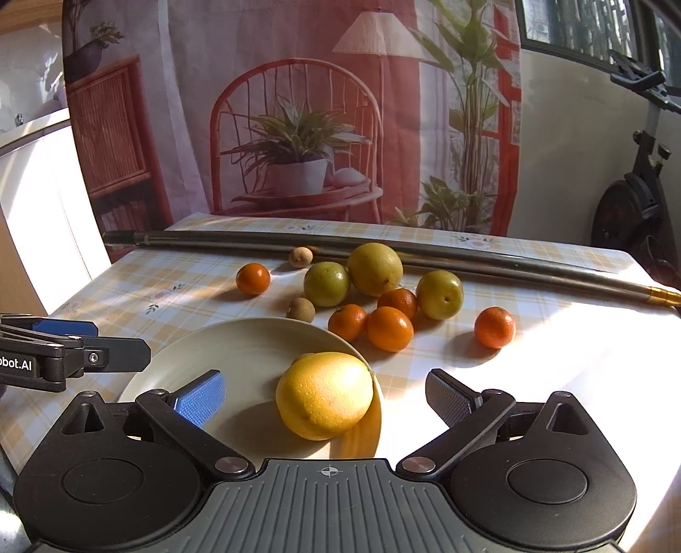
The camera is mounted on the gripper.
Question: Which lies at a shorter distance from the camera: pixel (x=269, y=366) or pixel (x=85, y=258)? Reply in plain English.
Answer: Going with pixel (x=269, y=366).

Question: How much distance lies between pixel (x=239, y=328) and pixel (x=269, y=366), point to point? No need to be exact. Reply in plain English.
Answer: Best guess: 4 cm.

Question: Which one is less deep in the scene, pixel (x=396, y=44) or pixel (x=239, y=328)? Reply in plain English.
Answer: Pixel (x=239, y=328) is nearer the lens.

